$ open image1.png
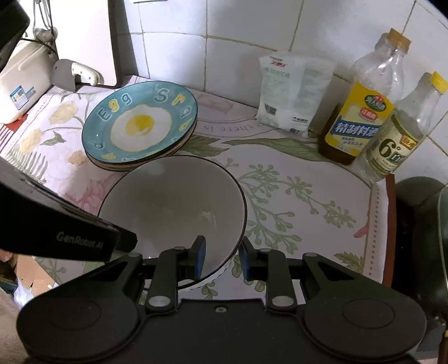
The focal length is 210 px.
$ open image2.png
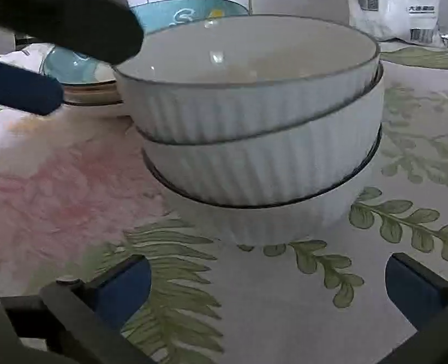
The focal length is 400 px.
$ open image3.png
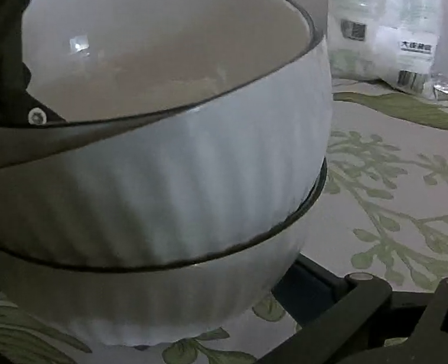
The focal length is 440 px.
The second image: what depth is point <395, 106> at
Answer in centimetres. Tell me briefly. The depth at point <395, 106> is 26.5 centimeters.
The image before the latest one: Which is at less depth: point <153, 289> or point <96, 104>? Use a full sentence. Point <153, 289> and point <96, 104> differ in depth, and the closer of them is point <153, 289>.
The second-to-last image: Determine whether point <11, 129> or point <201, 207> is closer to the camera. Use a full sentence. Comparing point <11, 129> and point <201, 207>, the smaller distance from the camera belongs to point <201, 207>.
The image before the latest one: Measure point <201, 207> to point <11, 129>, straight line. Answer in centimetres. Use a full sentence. The segment joining point <201, 207> and point <11, 129> has a length of 25.0 centimeters.
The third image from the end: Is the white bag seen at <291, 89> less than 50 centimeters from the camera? yes
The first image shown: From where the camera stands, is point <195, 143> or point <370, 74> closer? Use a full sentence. When point <195, 143> and point <370, 74> are compared by distance to the camera, the closer is point <370, 74>.
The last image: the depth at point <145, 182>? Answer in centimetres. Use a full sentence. From where the picture was taken, point <145, 182> is about 6.6 centimeters away.
